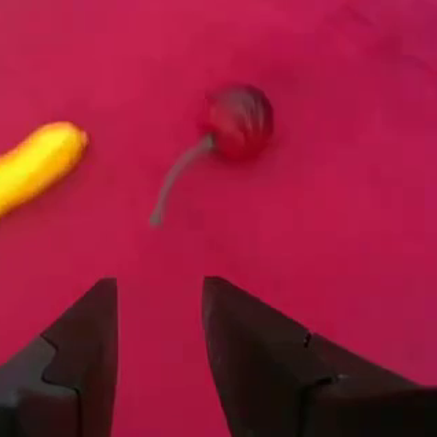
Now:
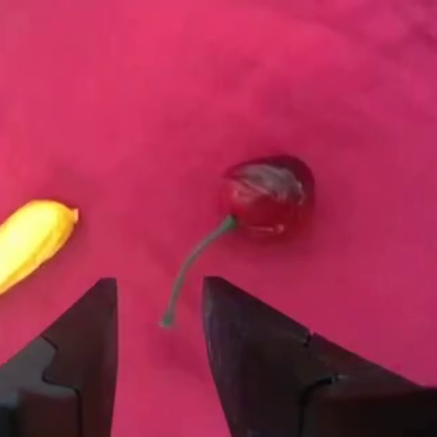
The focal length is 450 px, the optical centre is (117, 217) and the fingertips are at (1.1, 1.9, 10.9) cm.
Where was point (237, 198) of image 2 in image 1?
[214, 119]
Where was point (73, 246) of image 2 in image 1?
[79, 165]
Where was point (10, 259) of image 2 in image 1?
[26, 174]
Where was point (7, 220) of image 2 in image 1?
[26, 139]
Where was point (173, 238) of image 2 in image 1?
[164, 155]
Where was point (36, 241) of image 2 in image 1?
[49, 158]
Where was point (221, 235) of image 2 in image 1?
[202, 151]
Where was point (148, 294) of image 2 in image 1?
[141, 201]
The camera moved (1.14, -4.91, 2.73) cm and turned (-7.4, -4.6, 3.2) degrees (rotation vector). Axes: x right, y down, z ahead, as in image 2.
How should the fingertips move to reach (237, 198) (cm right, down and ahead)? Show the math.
Same point in image 1: (214, 119)
Lens distortion: small
Corrected for the turn = (214, 119) rotated by (7.4, 4.6, -3.2) degrees = (249, 46)
Parallax in y = 46 - 198 = -152 px
Pixels from centre = 46 - 217 = -171 px
Depth = (focal length * move down - pixels from centre * move ahead) / parallax = (450 * (-4.91) - (-171) * 2.73) / (-152) = (-2209.5 - (-466.83)) / (-152) = -1742.67 / (-152) = 11.5 cm
Right of the camera = (x - centre x) * depth / focal length = (237 - 117) * 11.5 / 450 = 3.1 cm
Down from the camera = (y - centre y) * depth / focal length = (198 - 217) * 11.5 / 450 = -0.5 cm
Offset = (right, down, depth) - fingertips = (3.1, -0.5, 11.5) - (1.1, 1.9, 10.9) = (2.0, -2.4, 0.6) cm
Between the fingers? no
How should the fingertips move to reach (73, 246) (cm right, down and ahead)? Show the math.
Same point in image 1: (79, 165)
Lens distortion: small
Corrected for the turn = (79, 165) rotated by (7.4, 4.6, -3.2) degrees = (110, 106)
Parallax in y = 106 - 246 = -140 px
Pixels from centre = 106 - 217 = -111 px
Depth = (focal length * move down - pixels from centre * move ahead) / parallax = (450 * (-4.91) - (-111) * 2.73) / (-140) = (-2209.5 - (-303.03)) / (-140) = -1906.47 / (-140) = 13.6 cm
Right of the camera = (x - centre x) * depth / focal length = (73 - 117) * 13.6 / 450 = -1.3 cm
Down from the camera = (y - centre y) * depth / focal length = (246 - 217) * 13.6 / 450 = 0.9 cm
Offset = (right, down, depth) - fingertips = (-1.3, 0.9, 13.6) - (1.1, 1.9, 10.9) = (-2.4, -1.0, 2.7) cm
Between the fingers? no
